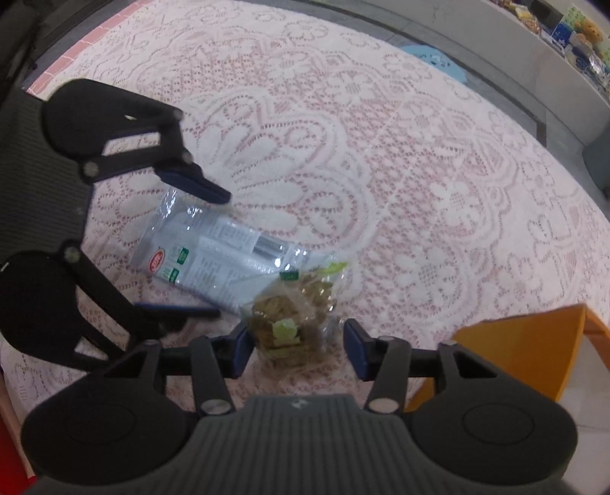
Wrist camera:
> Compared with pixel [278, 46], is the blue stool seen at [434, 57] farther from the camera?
Yep.
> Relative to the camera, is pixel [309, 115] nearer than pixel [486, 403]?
Nope.
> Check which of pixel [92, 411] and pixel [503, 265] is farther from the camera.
Pixel [503, 265].
